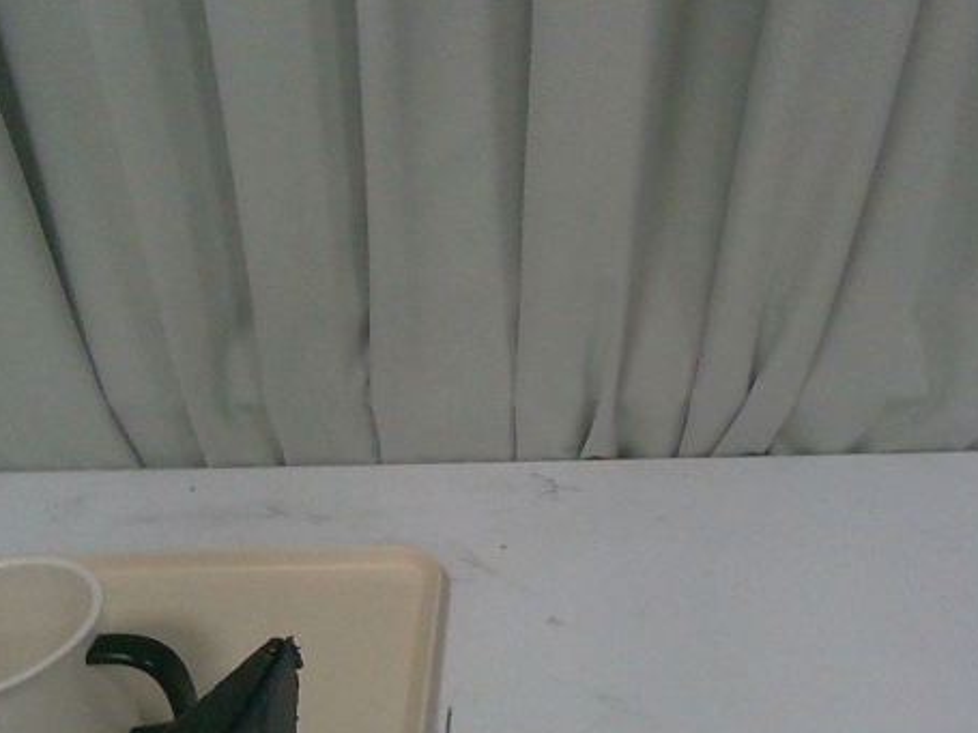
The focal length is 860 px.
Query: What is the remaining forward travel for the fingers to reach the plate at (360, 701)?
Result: 0.246 m.
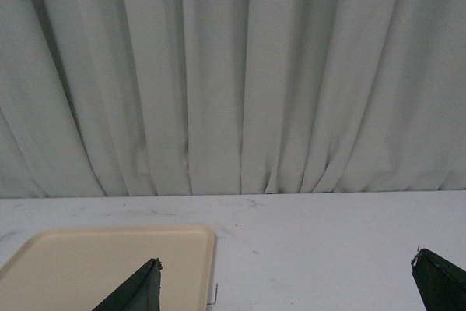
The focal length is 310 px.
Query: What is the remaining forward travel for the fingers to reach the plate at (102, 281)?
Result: 0.248 m.
